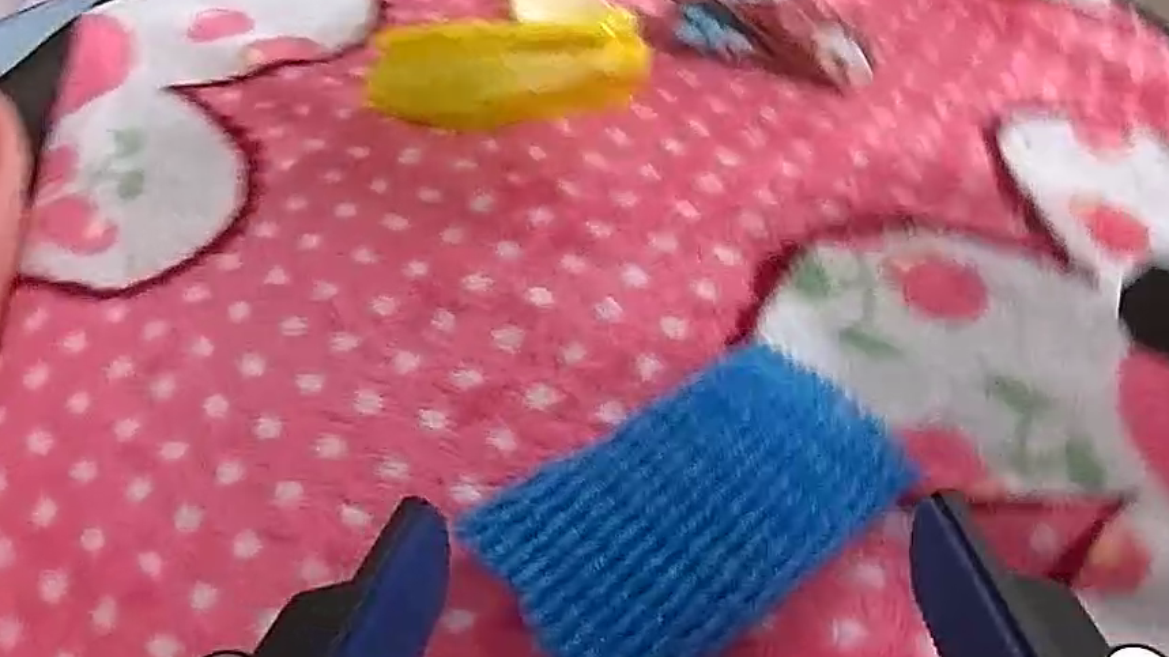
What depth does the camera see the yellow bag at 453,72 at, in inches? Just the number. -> 10.6
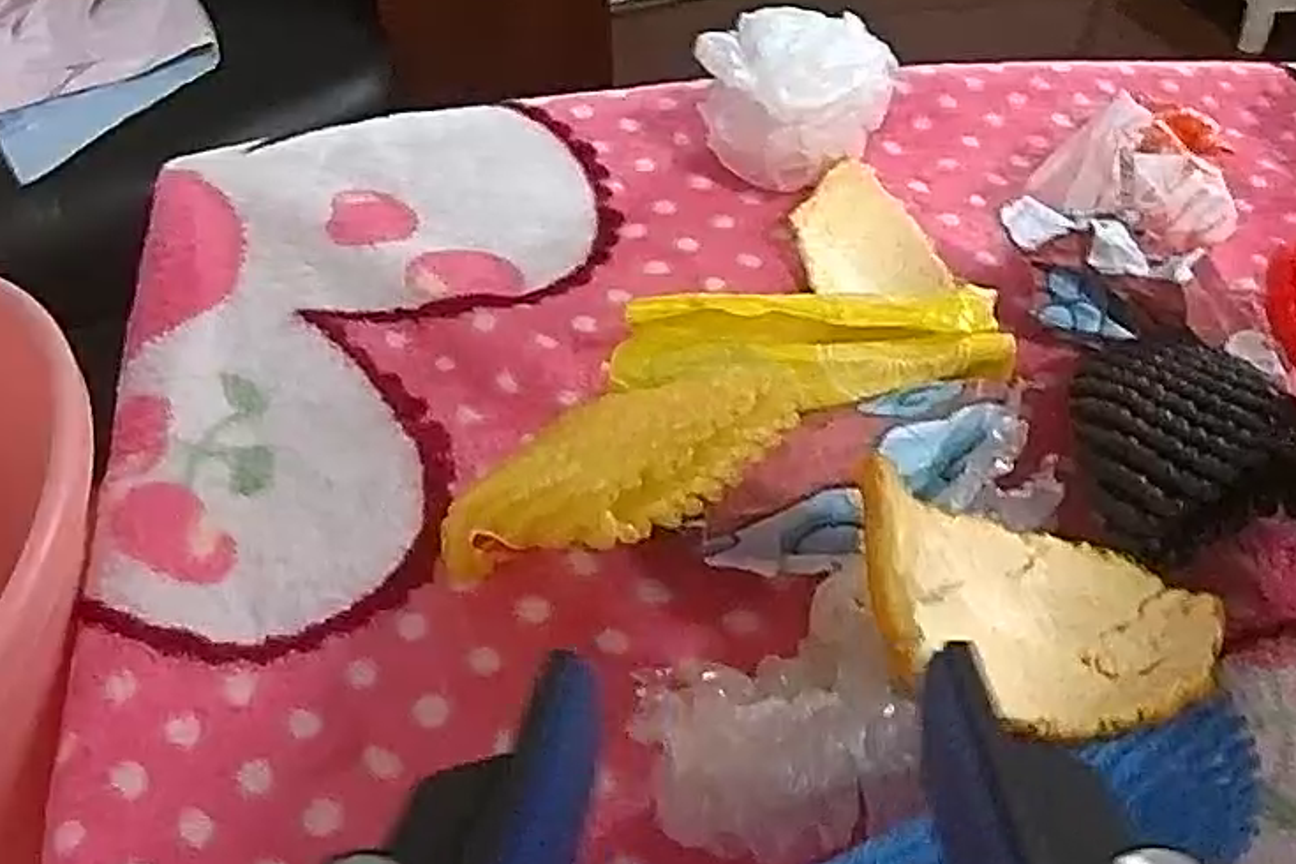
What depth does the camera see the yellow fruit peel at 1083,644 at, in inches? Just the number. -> 7.5
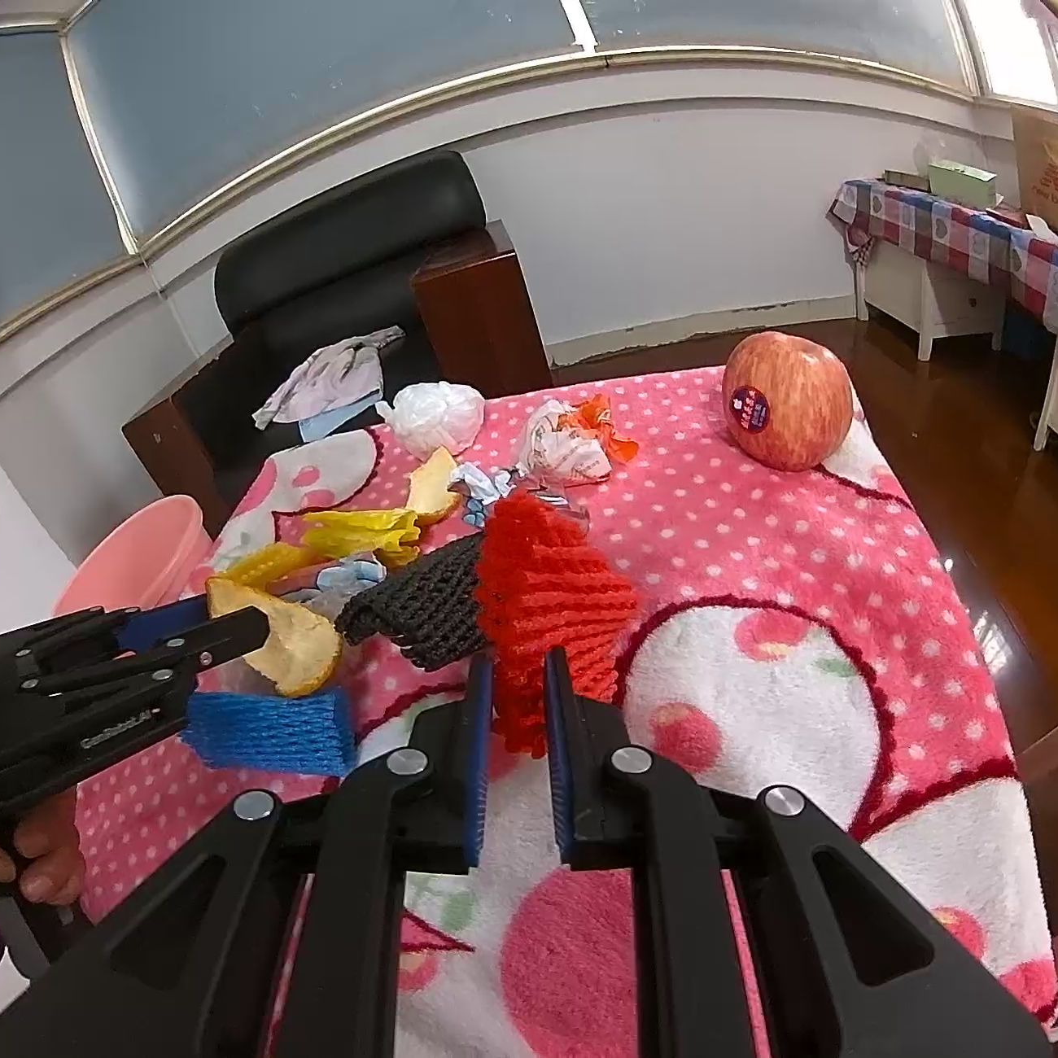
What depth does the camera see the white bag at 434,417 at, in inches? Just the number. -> 13.4
